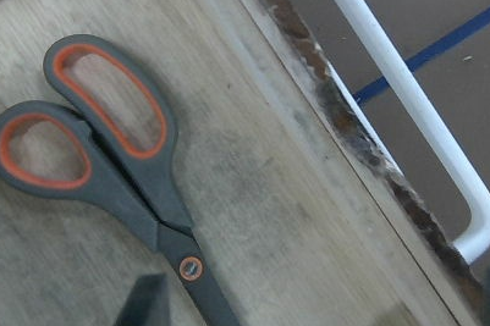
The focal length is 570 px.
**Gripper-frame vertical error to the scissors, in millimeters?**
I'd say 4 mm up.

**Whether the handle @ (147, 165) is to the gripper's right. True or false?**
False.

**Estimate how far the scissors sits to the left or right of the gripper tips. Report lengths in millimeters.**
Just about 84 mm to the left.

